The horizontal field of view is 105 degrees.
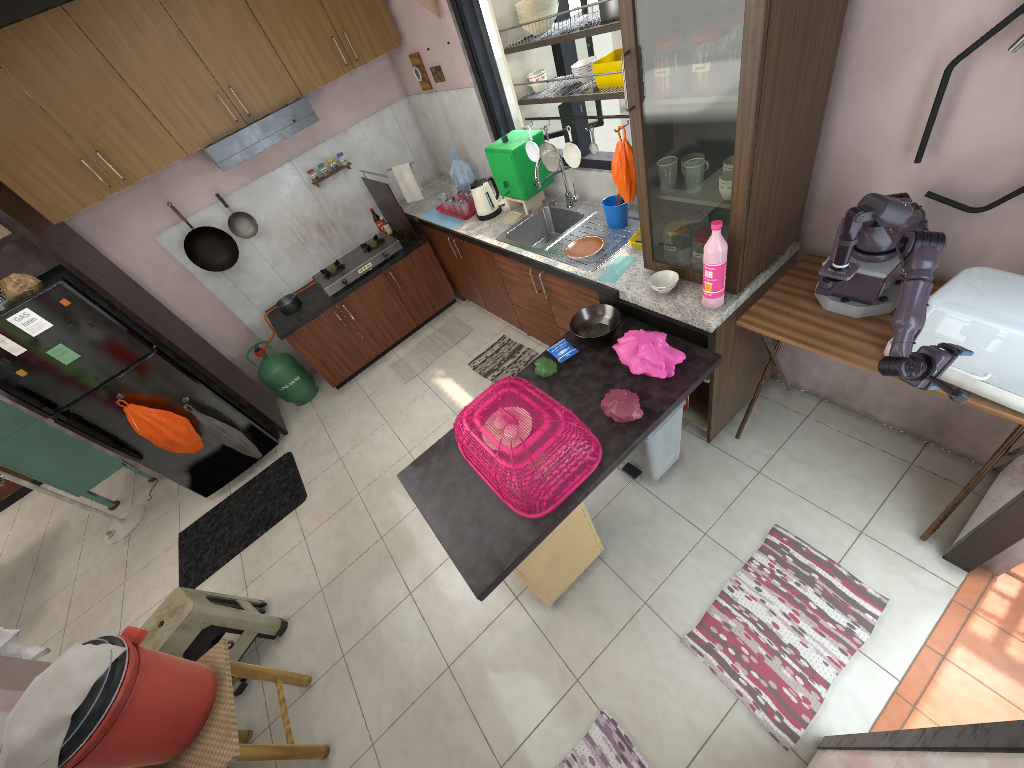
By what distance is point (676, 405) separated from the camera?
1423 millimetres

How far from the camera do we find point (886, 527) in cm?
157.8

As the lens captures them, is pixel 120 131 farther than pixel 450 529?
Yes

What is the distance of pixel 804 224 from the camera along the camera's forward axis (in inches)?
60.56

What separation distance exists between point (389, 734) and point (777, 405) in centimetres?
238.2

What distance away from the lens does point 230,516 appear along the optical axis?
9.277 ft

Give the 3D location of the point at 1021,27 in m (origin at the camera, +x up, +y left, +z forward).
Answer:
(0.825, -1.179, 0.909)

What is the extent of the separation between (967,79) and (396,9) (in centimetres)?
303.1

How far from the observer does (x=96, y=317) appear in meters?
2.168

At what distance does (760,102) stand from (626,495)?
163.1cm

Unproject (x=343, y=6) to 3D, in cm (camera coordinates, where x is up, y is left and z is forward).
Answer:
(240.8, 107.5, 250.6)

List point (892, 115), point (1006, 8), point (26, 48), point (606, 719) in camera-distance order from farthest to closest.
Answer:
1. point (26, 48)
2. point (606, 719)
3. point (892, 115)
4. point (1006, 8)

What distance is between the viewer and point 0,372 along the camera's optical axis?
2.041m

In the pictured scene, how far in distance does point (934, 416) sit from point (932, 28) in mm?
1394

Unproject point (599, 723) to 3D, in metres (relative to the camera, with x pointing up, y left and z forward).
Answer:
(-1.267, -0.327, 1.467)

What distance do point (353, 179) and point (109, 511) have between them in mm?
3503

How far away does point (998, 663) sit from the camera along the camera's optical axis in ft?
4.128

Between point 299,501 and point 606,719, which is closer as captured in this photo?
point 606,719

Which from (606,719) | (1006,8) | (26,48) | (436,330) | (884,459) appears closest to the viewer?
(1006,8)

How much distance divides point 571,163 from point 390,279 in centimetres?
186.9

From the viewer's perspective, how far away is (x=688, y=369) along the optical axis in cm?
148.0

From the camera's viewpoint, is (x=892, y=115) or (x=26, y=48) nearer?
(x=892, y=115)

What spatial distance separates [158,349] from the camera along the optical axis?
243.8cm
